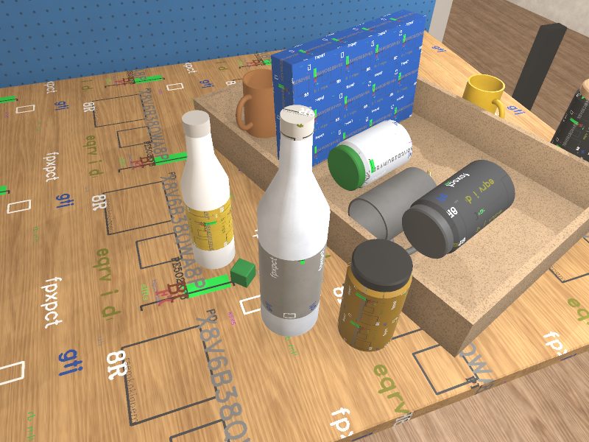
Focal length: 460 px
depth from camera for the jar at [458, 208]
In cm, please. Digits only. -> 59.2
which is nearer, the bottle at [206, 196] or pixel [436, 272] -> bottle at [206, 196]
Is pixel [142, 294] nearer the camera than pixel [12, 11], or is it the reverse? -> pixel [142, 294]
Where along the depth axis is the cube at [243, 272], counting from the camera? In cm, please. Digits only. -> 62.5
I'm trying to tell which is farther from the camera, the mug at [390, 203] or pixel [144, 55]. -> pixel [144, 55]
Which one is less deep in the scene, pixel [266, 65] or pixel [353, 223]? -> pixel [353, 223]
